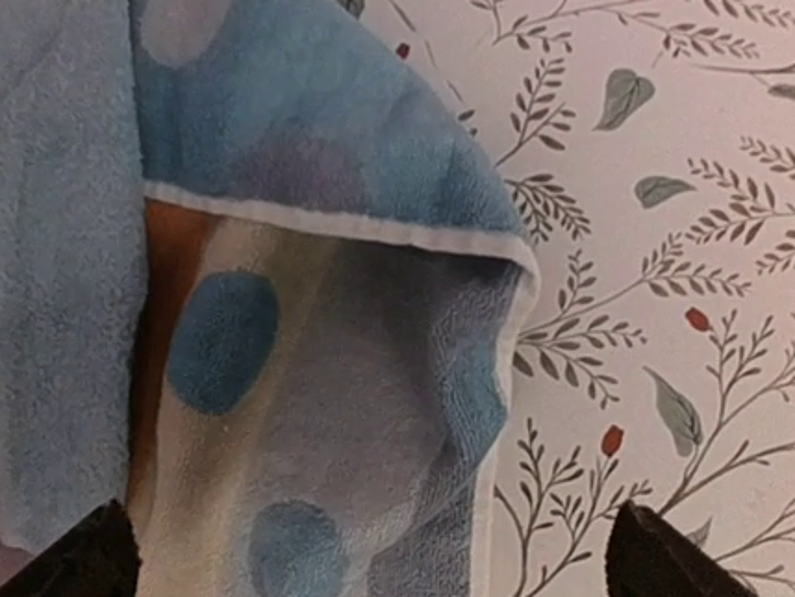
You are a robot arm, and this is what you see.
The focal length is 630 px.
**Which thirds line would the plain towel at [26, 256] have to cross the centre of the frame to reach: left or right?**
right

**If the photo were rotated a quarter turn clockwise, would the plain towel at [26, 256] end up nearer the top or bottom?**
top

